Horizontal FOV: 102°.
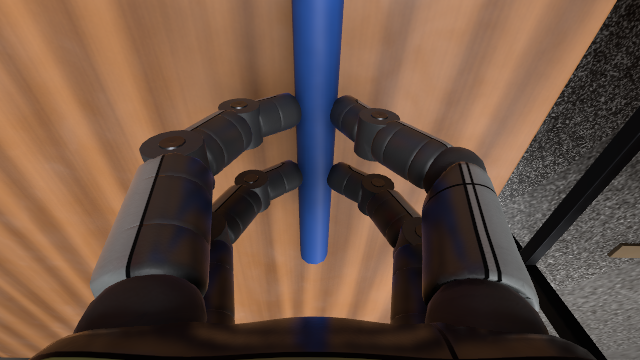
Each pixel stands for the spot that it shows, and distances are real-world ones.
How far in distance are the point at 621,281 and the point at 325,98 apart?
2893mm

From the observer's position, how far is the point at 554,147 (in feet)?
3.92

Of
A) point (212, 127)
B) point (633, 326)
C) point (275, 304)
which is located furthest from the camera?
point (633, 326)

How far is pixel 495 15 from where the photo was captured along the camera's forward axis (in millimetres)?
154

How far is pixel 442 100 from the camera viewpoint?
0.608 feet

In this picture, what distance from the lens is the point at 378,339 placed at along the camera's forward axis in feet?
0.11

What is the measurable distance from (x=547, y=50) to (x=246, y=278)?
34.8 centimetres

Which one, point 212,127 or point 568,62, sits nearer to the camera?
point 212,127

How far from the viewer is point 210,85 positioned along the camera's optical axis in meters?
0.18

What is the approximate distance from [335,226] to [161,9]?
21.4 cm

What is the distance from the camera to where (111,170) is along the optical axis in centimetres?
22.2

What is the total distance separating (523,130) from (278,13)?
195 millimetres

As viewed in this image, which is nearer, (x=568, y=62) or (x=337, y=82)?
(x=337, y=82)

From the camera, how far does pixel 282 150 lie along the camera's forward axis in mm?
210

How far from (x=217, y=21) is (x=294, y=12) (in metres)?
0.08

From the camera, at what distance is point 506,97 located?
0.604 feet

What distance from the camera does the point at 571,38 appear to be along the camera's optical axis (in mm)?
161

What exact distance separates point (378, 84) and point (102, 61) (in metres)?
0.18

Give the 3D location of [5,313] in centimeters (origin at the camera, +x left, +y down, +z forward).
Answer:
(45.2, 19.2, 37.6)

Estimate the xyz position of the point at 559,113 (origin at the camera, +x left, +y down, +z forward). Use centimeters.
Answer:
(-100.0, -27.8, 109.2)

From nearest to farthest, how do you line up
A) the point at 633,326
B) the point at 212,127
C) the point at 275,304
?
the point at 212,127
the point at 275,304
the point at 633,326

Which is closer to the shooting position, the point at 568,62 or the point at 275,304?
the point at 568,62

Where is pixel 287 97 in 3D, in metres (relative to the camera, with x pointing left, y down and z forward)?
(0.014, -0.036, 0.114)
